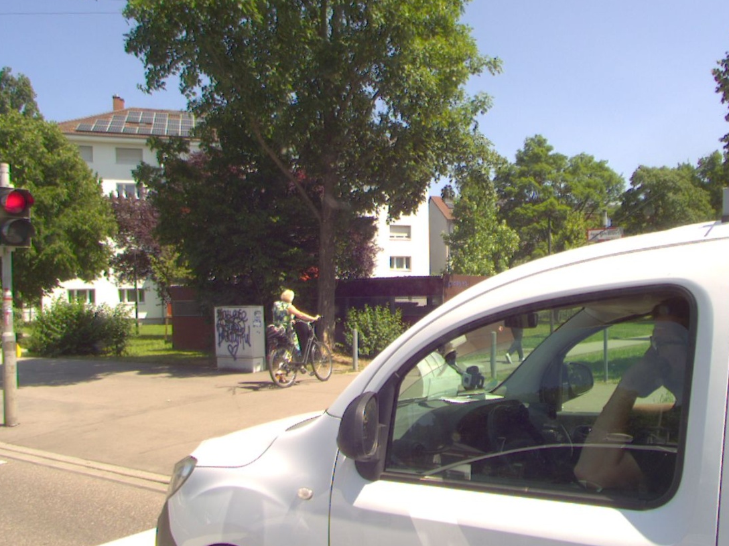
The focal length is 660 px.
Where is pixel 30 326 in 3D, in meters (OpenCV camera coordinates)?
(-9.97, 1.56, 20.30)

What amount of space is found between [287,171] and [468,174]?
5628mm

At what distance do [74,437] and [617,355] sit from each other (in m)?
7.69

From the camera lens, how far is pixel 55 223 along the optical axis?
30118 mm

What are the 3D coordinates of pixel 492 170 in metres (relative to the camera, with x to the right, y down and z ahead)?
(3.47, -2.63, 17.70)

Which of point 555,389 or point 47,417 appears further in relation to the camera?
point 47,417

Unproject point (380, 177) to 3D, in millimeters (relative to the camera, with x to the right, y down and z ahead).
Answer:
(422, -2174, 15779)

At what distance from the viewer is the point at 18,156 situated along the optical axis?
30321mm

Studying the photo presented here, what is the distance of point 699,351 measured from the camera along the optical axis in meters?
1.63

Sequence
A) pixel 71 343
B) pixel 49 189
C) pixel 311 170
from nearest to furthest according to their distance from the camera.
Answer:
pixel 311 170, pixel 71 343, pixel 49 189

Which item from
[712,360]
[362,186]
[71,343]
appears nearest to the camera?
[712,360]

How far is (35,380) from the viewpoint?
13.3 m

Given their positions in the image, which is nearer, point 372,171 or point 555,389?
point 555,389

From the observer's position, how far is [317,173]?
17654mm

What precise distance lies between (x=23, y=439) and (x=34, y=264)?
81.5ft

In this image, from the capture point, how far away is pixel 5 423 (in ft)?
29.2

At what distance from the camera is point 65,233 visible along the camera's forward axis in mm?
29819

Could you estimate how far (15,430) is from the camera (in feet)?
28.0

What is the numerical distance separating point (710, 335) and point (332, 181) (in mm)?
15232

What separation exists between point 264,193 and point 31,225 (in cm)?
909

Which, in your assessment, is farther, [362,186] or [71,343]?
[71,343]

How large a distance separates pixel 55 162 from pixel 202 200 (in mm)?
17886

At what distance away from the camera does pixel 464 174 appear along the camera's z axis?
18.7 m
